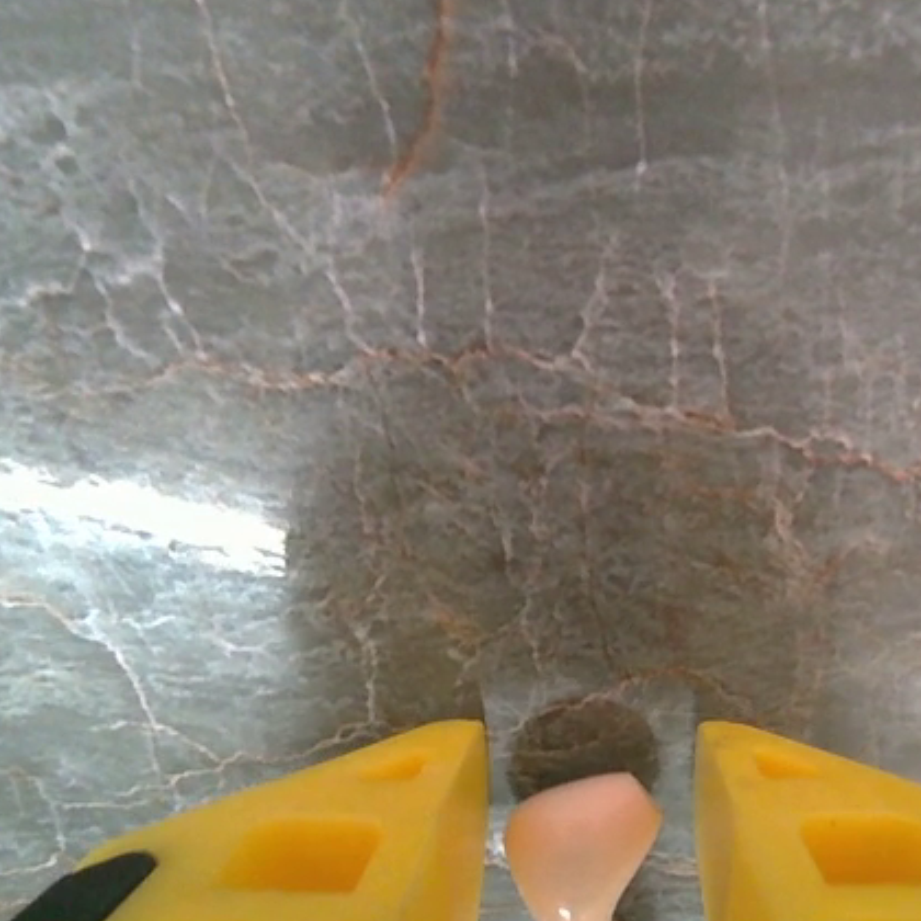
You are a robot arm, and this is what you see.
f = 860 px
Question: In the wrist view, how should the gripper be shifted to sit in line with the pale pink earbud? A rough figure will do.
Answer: Slide 2 mm left and 3 mm down.

